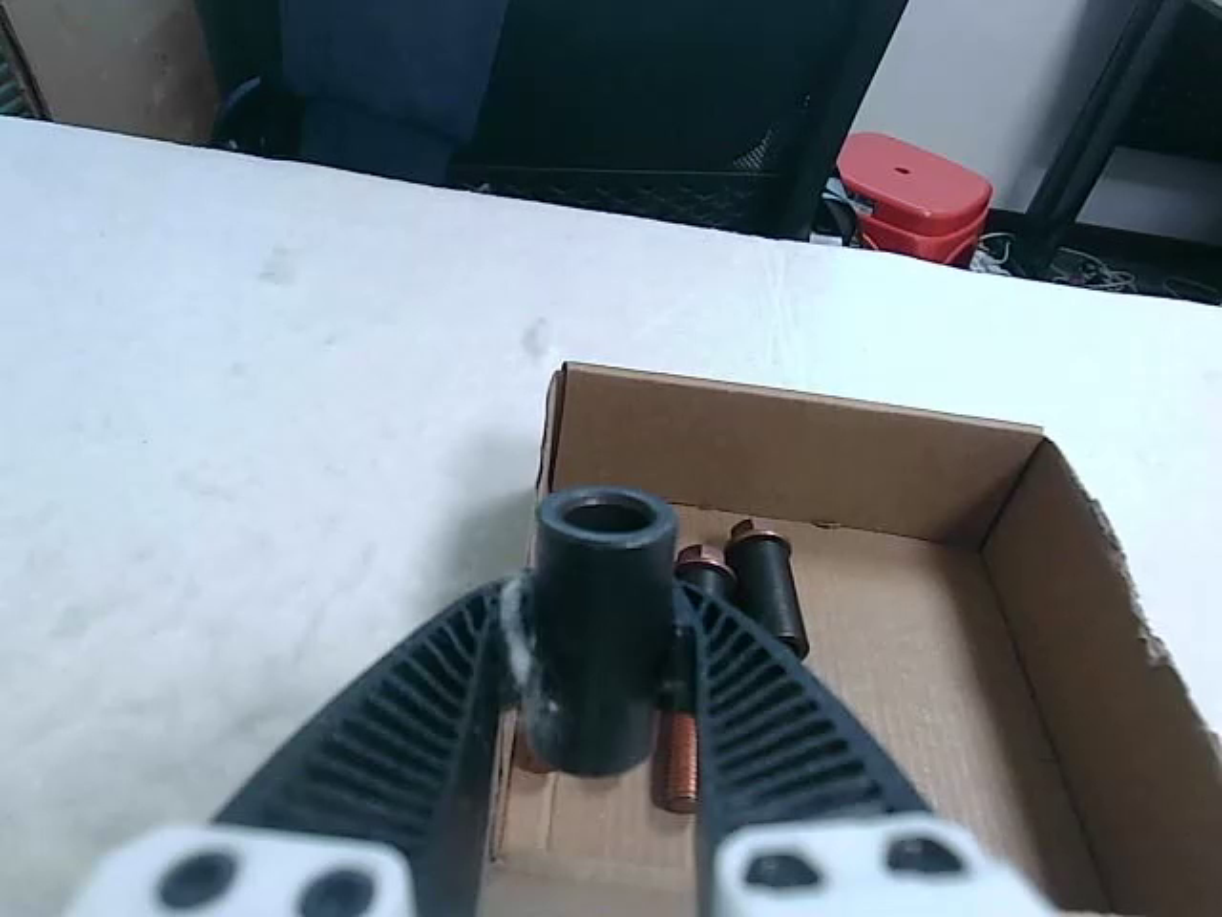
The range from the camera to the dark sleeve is 0.112 m.
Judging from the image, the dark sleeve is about 0.041 m long.
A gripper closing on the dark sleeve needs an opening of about 0.025 m.
